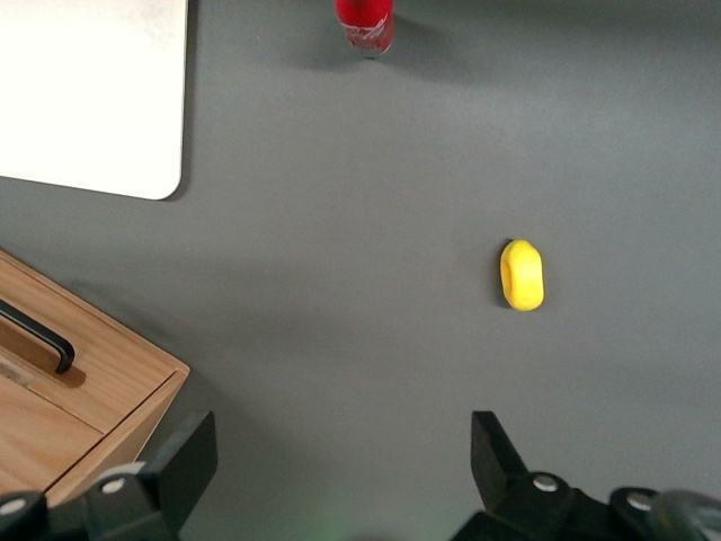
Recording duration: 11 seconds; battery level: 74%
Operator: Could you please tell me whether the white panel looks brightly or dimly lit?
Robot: Brightly lit
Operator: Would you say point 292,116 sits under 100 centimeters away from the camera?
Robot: yes
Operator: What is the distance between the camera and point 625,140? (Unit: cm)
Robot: 50.0 centimeters
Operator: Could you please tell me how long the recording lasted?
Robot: The recording lasted 11 seconds.
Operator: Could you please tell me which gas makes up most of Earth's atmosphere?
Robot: Nitrogen
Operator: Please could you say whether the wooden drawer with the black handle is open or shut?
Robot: It looks shut
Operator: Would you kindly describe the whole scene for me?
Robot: A plain grey surface holds a small yellow object, with a red can-like item at the top edge and a white panel with a rounded corner at the upper left. A wooden unit with a black handle sits at the left. Black gripper parts reach in along the bottom edge.
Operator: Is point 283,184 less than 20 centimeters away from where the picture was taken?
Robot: no
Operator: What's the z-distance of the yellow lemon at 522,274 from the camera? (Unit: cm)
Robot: 49.7 centimeters
